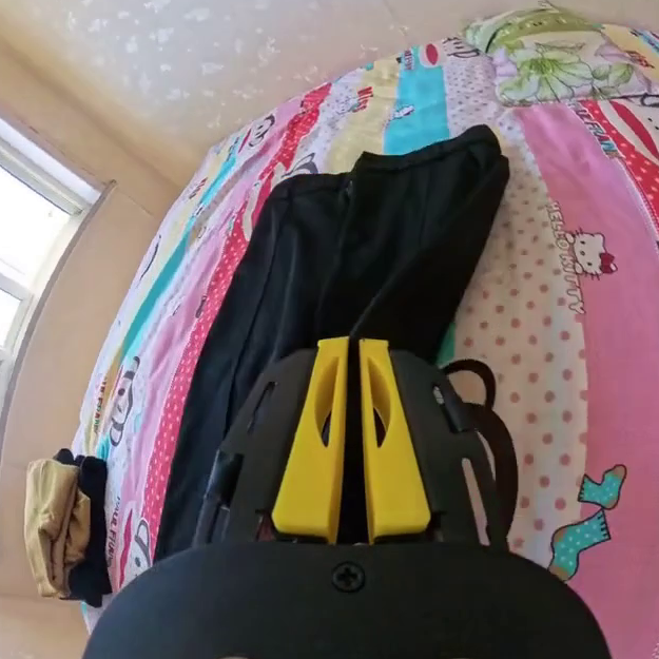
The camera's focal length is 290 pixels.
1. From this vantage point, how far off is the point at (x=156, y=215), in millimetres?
About 1241 millimetres.
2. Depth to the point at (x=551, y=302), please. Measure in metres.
Somewhere near 0.184 metres.
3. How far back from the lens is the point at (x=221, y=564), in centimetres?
4.4 centimetres.
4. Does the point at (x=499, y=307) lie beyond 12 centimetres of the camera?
yes
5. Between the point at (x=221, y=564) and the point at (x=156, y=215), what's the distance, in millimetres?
Just about 1567 millimetres.
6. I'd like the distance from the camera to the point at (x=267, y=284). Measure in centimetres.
I'd say 35.0 centimetres.
